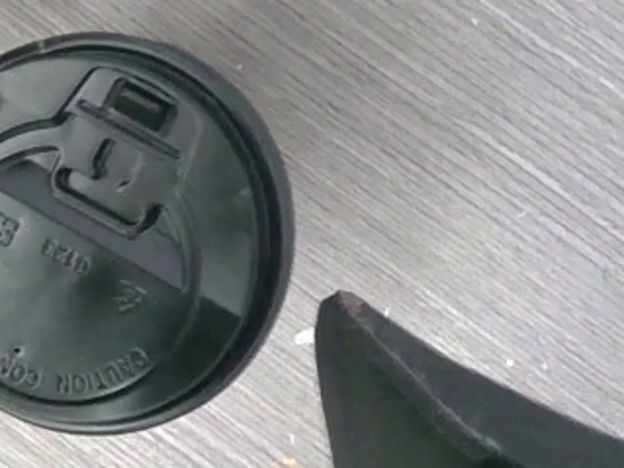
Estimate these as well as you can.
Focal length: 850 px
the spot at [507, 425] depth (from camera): 9 centimetres.
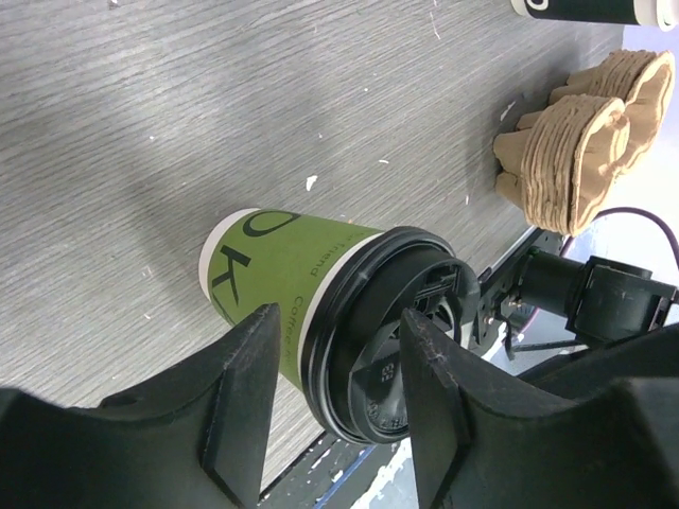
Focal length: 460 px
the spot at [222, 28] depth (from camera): 21 centimetres.
